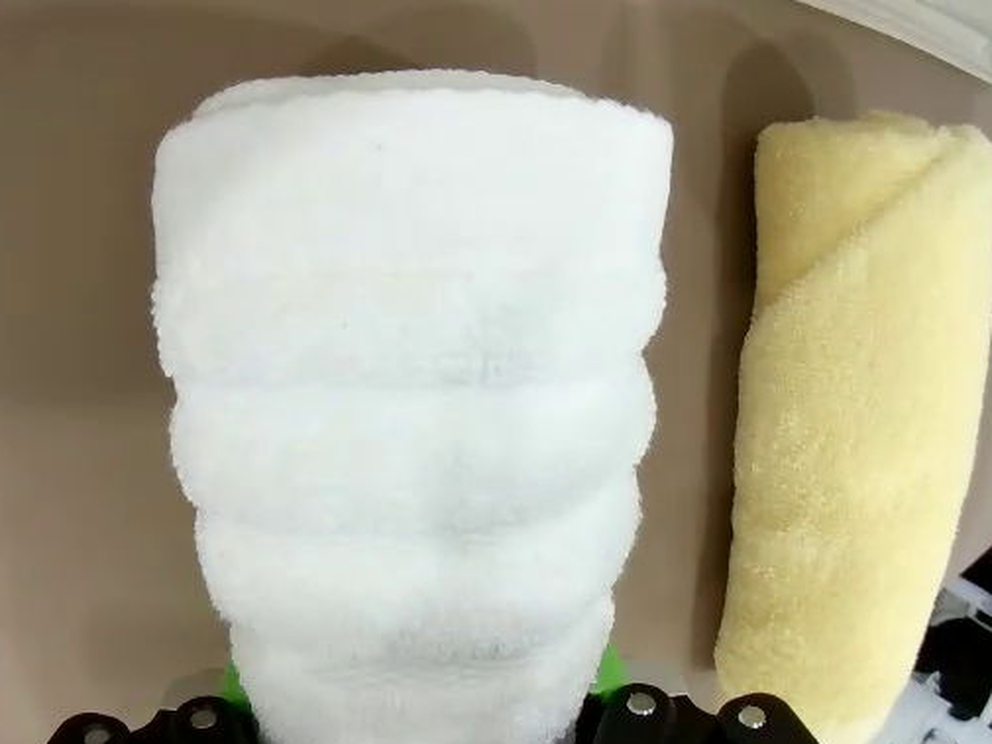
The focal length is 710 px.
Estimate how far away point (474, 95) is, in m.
0.08
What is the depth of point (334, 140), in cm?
7.6
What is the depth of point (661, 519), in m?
0.22
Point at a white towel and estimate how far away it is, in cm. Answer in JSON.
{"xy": [413, 430], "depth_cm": 8.6}
